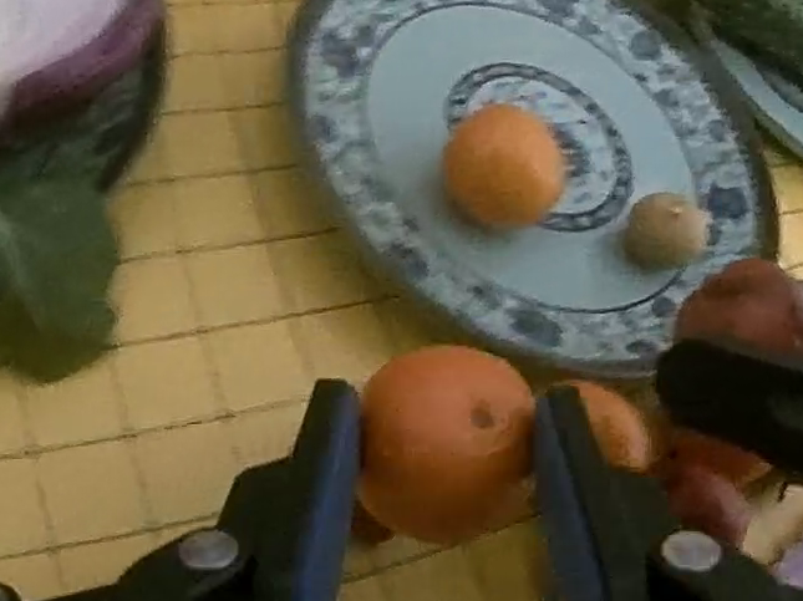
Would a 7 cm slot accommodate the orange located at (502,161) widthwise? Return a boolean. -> True
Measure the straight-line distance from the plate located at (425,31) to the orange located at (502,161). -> roughly 7.6 cm
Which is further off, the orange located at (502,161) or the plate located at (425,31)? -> The more distant is the plate.
